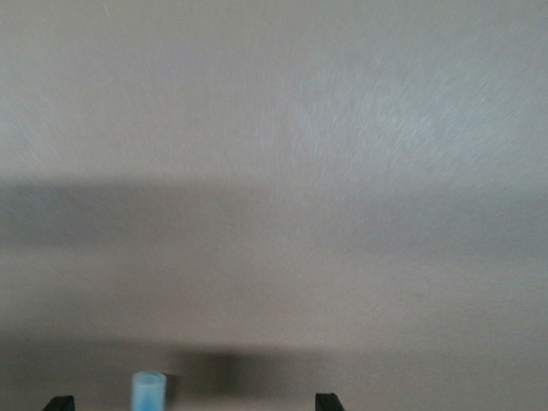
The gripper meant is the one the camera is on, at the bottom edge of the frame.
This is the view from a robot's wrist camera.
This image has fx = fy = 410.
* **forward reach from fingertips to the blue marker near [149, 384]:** 0.03 m
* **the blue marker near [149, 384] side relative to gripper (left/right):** left
